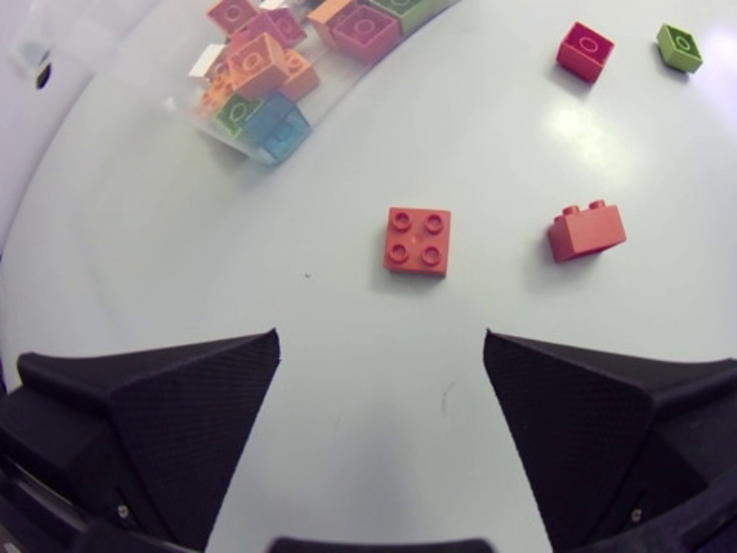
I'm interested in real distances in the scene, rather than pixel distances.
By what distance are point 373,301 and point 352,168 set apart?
82 millimetres

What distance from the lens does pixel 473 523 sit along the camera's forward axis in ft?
0.54

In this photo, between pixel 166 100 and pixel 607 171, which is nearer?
pixel 166 100

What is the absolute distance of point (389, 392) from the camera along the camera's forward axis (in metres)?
0.19

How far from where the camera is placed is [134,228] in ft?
0.81

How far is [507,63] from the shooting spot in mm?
188

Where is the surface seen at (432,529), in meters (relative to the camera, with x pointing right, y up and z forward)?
(0.037, -0.156, 0.170)

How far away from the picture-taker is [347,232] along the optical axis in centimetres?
20.0

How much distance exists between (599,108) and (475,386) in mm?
191

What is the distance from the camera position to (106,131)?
281 millimetres

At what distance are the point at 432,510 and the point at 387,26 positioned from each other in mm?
300

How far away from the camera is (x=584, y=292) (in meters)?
0.17

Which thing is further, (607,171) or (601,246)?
(607,171)

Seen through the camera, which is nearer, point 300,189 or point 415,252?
point 415,252

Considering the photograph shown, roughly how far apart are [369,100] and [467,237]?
11.0cm

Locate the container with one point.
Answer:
(135, 62)

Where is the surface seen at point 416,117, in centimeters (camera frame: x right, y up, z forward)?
(3.0, 9.8, 19.8)

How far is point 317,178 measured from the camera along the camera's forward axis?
20.9 centimetres
